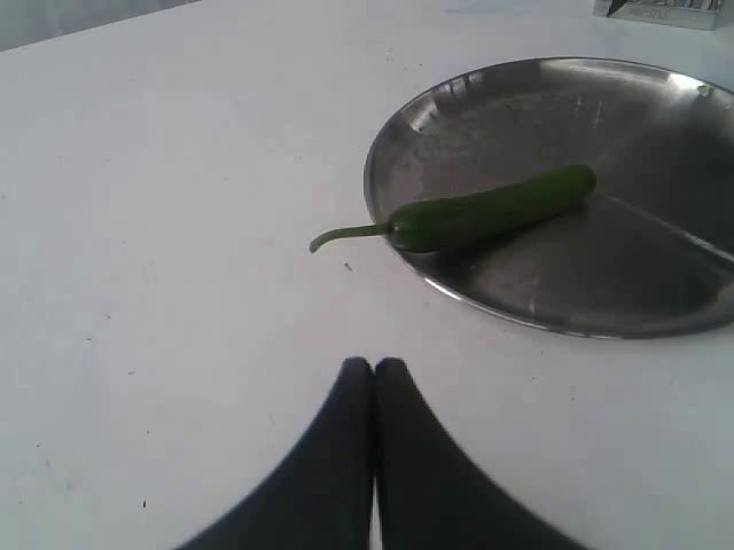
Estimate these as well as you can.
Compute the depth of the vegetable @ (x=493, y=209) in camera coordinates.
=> About 30.1 cm.
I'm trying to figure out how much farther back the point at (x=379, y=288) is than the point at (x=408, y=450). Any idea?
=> About 21.8 cm.
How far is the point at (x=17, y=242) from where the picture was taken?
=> About 36.0 cm.
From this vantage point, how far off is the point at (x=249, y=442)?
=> About 24.0 cm.
